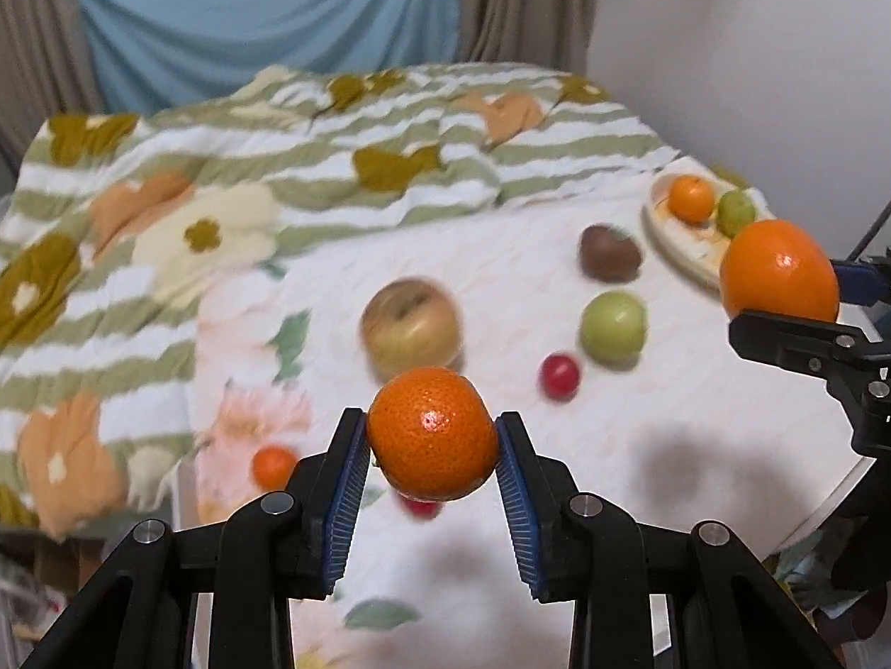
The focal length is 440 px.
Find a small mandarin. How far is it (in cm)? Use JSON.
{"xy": [433, 434], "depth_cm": 9.9}
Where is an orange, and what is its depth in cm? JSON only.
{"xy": [780, 282], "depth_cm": 11.9}
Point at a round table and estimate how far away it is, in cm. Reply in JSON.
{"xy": [696, 421], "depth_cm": 29.0}
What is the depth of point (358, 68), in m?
1.39
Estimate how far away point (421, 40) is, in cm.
138.6
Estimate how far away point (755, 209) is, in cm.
39.8
